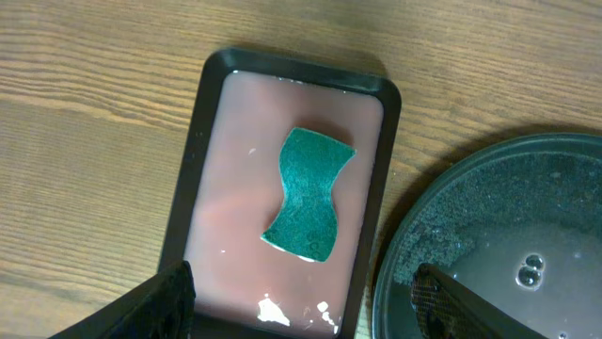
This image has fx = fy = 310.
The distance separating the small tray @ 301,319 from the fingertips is 24.4 cm.
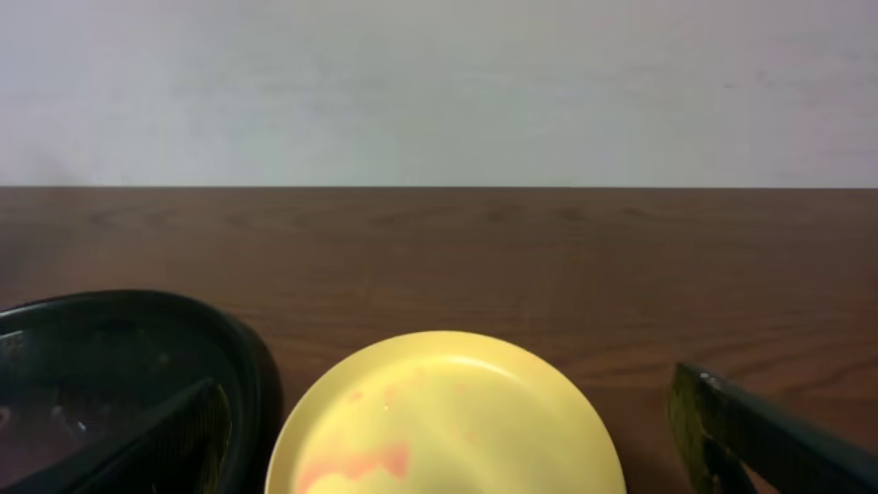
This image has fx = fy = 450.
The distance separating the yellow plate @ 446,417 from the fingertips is 21.1 cm.
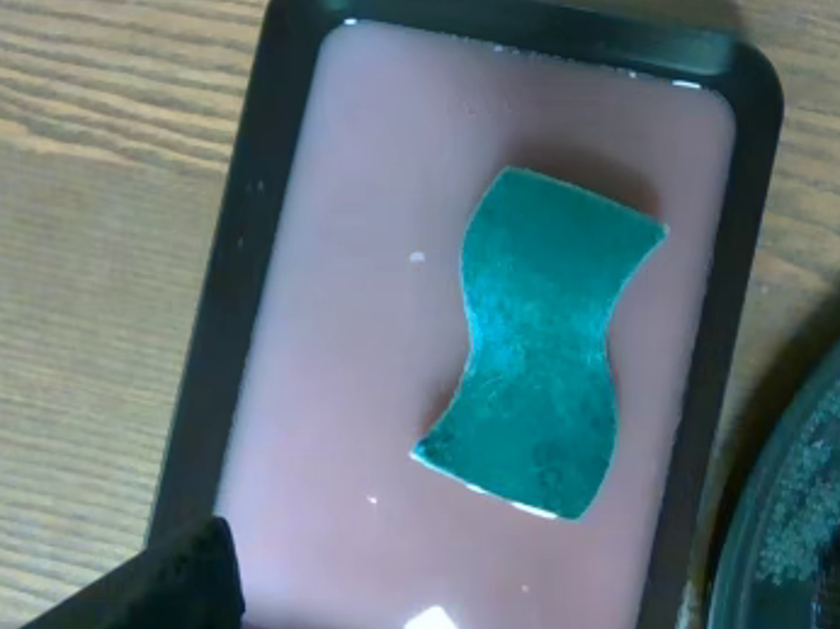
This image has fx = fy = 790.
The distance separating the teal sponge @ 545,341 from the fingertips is 18.9 cm.
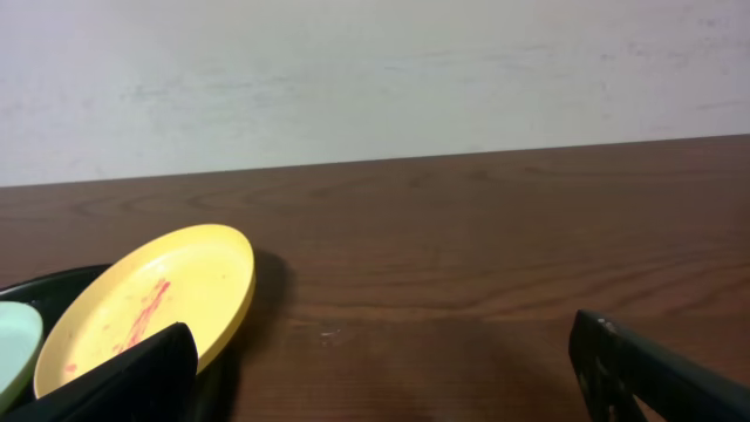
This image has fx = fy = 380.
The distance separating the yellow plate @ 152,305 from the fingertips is 32.2 cm.
